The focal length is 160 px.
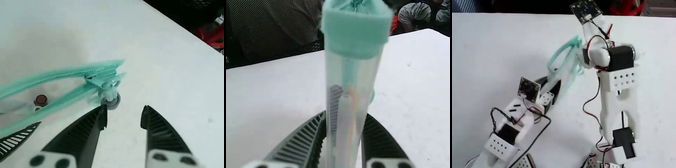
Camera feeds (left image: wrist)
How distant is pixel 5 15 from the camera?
31.9 centimetres

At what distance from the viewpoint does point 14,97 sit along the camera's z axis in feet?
0.978

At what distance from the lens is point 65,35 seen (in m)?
0.335

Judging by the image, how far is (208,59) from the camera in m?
0.391

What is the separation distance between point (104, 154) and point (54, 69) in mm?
197

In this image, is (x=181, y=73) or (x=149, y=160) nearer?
(x=149, y=160)

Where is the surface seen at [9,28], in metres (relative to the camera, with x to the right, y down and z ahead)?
(-0.212, -0.112, 0.317)

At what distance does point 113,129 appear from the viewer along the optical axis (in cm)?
32.5

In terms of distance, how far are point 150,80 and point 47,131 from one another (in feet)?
0.776

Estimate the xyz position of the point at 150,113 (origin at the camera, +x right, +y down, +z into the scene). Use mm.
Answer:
(28, 23, 125)

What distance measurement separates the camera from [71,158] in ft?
0.253

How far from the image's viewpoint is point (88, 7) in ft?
1.158

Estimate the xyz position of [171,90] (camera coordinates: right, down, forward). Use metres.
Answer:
(0.129, 0.014, 0.362)

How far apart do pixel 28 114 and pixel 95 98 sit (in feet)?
0.425

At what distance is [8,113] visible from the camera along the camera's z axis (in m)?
0.292

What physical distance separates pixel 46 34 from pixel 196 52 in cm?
34.6

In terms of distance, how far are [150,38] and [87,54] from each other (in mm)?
151

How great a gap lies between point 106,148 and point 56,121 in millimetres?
114

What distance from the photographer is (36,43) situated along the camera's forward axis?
0.322m
